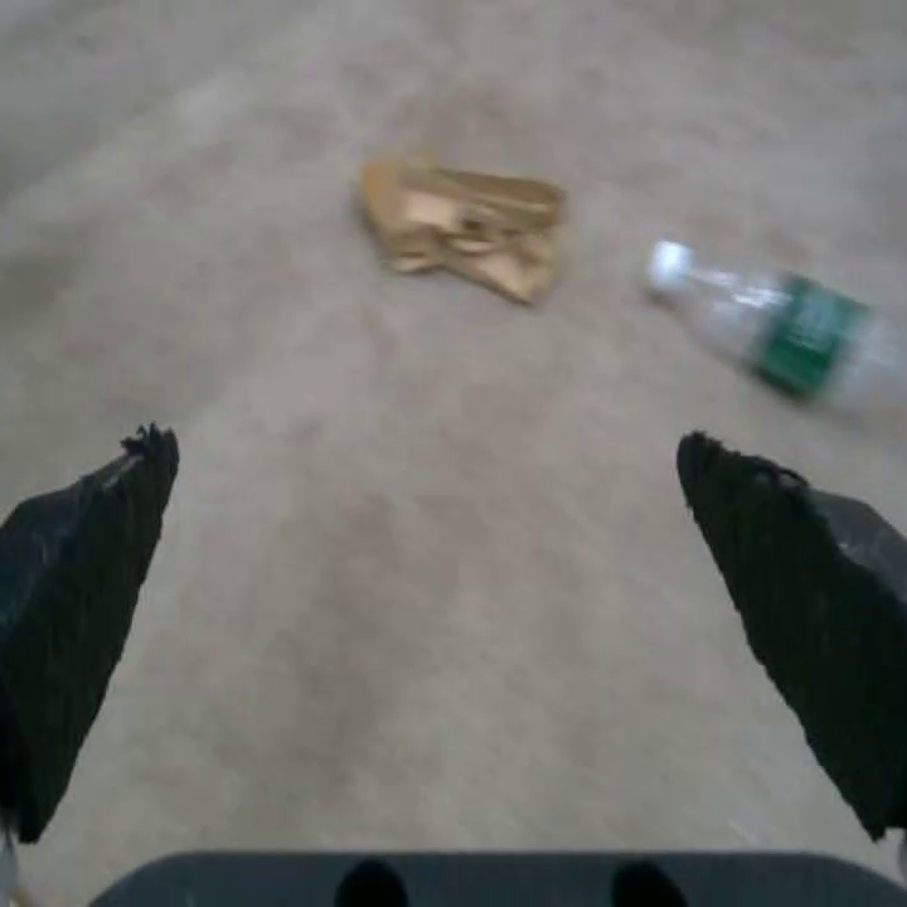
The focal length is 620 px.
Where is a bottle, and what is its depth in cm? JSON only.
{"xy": [782, 331], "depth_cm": 46.7}
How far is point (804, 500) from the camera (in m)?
0.093
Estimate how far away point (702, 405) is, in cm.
47.8
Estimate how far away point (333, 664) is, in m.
0.358
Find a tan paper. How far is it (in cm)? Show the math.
Pixel: (465, 228)
Edges: (362, 216), (558, 246)
Size in the image = √((558 - 362)² + (246 - 216)²) = 198 px
Real size ≈ 16.6 cm
Depth = focal length × real size / size in the image = 620 × 16.6 / 198 = 52.0 cm
